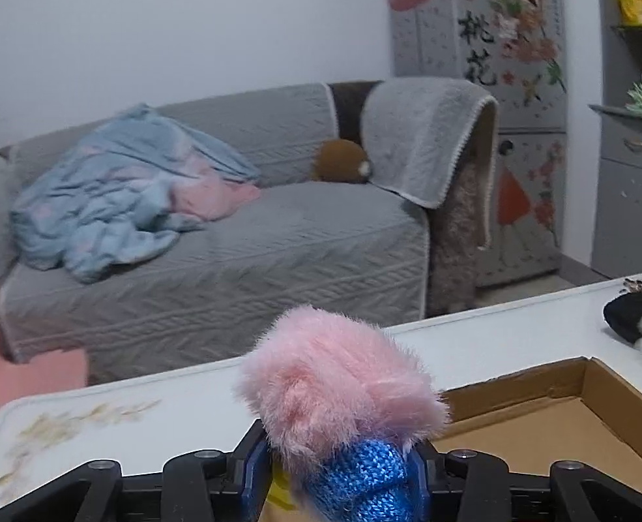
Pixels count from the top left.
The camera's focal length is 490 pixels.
Of the two, the grey sofa @ column 236, row 244 and the white table @ column 93, row 433, which one is farther back? Reply in plain English.
The grey sofa.

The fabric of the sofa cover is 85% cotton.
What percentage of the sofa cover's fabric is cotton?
The sofa cover's fabric is 85% cotton.

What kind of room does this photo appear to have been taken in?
It appears to have been taken in a living room.

does point column 432, row 490 exceed 6 inches in distance from the camera
no

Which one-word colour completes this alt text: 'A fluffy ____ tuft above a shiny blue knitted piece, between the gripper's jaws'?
Pink

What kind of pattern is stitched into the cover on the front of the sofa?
The cover has a quilted zigzag pattern.

